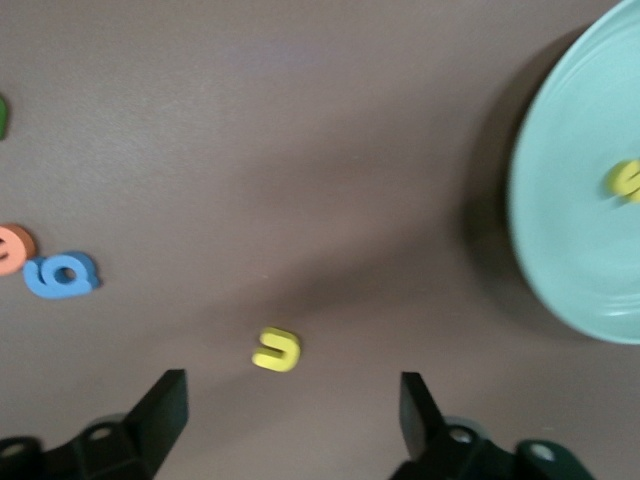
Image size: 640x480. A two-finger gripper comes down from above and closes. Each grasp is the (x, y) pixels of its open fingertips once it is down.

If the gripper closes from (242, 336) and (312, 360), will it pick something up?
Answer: Yes

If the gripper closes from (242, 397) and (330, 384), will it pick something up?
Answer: No

